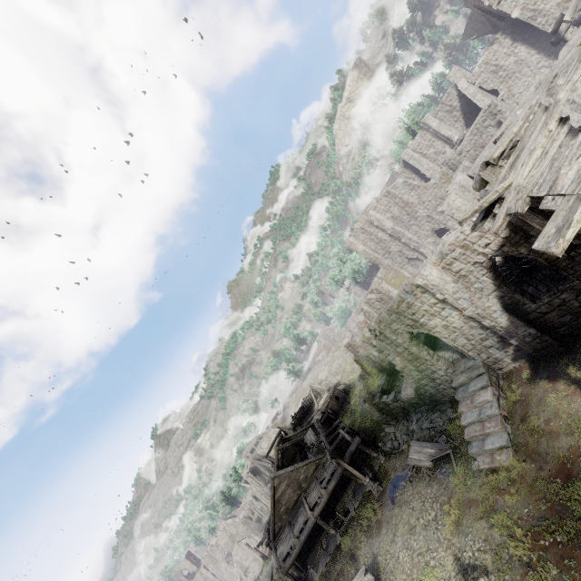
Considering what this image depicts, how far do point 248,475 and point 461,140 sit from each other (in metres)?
65.4

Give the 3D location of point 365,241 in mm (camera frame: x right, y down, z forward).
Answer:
(10031, -6626, 38906)

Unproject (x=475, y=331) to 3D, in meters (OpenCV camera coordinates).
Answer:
(10.36, 2.32, 16.30)

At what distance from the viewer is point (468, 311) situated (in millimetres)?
15375

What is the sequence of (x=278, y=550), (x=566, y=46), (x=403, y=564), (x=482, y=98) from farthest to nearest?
1. (x=482, y=98)
2. (x=278, y=550)
3. (x=403, y=564)
4. (x=566, y=46)

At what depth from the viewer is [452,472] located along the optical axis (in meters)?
16.4

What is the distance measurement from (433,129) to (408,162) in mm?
4421

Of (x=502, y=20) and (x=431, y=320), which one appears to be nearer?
(x=431, y=320)

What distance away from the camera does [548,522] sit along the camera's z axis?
10.9 metres

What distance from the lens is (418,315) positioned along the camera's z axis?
1753 cm

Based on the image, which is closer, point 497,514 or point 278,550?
point 497,514

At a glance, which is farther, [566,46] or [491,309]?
[491,309]

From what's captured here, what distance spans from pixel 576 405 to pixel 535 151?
1318 cm

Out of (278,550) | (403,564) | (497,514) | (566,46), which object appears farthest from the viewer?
(278,550)

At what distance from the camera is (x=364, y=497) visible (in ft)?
76.9

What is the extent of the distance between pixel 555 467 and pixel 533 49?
111ft

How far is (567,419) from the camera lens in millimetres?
12391

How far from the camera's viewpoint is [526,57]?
2639 centimetres

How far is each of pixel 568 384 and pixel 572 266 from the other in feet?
17.7

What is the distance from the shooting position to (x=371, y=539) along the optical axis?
1933 centimetres

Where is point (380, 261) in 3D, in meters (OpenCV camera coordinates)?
(12.22, -3.87, 39.31)

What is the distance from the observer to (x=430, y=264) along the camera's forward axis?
15062 mm

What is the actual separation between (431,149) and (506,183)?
38.1 metres
